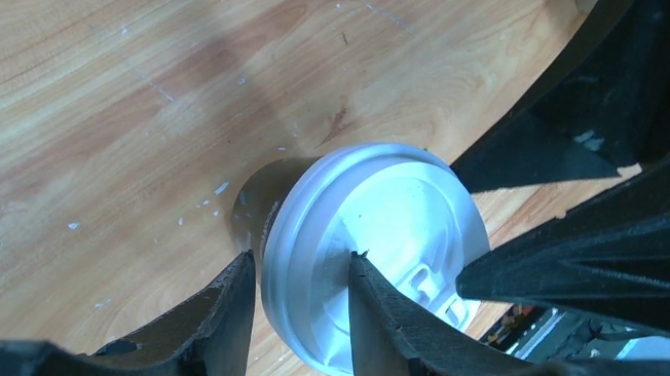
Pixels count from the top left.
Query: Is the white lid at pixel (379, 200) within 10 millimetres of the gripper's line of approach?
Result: no
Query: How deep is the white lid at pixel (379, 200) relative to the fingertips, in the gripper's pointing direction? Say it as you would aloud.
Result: thirteen millimetres
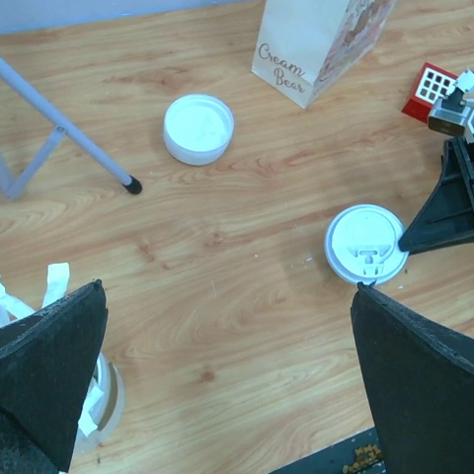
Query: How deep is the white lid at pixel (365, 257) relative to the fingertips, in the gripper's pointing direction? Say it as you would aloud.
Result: one hundred ninety-six millimetres
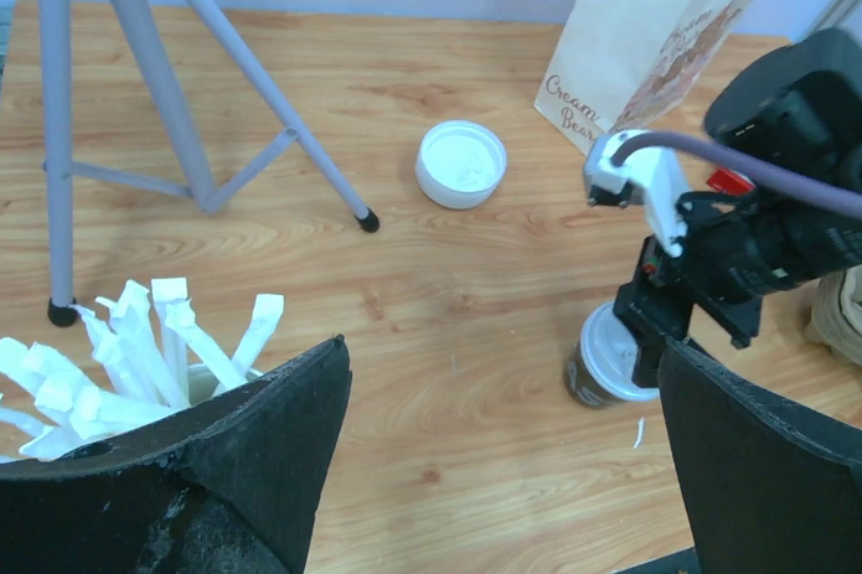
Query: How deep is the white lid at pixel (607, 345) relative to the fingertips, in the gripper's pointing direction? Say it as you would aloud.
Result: one hundred sixty-three millimetres
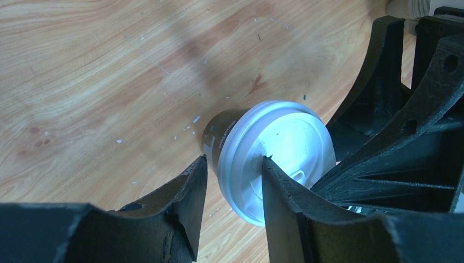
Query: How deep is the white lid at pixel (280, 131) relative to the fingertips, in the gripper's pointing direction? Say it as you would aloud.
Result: thirteen millimetres
